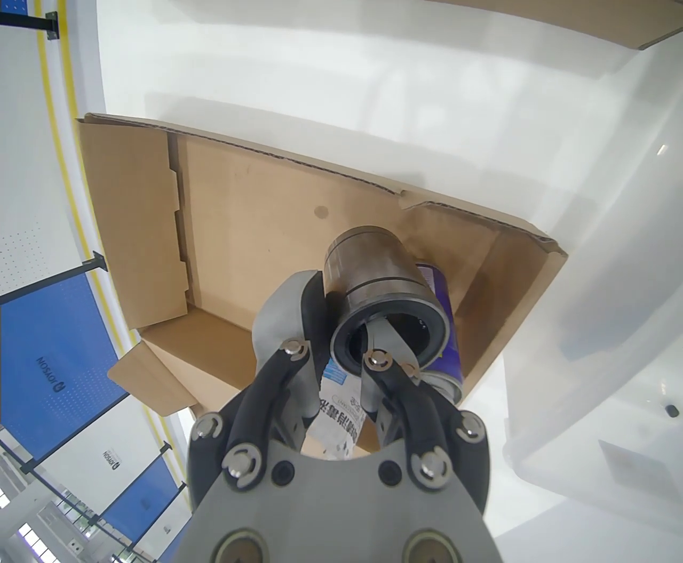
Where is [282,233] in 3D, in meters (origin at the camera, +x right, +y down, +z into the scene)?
(-0.048, -0.053, 0.229)

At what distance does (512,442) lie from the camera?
0.428 ft

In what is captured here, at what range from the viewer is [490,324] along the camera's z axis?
146 millimetres

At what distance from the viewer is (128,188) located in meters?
0.212

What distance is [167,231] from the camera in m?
0.254

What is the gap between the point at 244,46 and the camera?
171 mm

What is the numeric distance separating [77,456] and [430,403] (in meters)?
3.669

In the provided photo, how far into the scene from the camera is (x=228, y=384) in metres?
0.260

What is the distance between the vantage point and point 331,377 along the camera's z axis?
0.189m

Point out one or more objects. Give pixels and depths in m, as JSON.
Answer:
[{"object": "white printed packet", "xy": [340, 420], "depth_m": 0.167}, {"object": "hollow grey metal cylinder", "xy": [373, 271], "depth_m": 0.119}, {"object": "blue cylindrical can", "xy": [449, 361], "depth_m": 0.130}]

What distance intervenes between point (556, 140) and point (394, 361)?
16.1cm

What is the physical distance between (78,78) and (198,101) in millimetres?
1864

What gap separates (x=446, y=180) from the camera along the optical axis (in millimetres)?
168

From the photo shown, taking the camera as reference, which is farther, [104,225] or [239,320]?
[239,320]

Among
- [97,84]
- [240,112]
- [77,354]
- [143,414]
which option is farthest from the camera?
[143,414]

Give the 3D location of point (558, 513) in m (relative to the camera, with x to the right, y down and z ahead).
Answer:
(0.271, 0.269, 0.275)

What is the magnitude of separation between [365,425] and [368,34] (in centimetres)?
30.2

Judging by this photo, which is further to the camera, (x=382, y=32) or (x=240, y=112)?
(x=240, y=112)
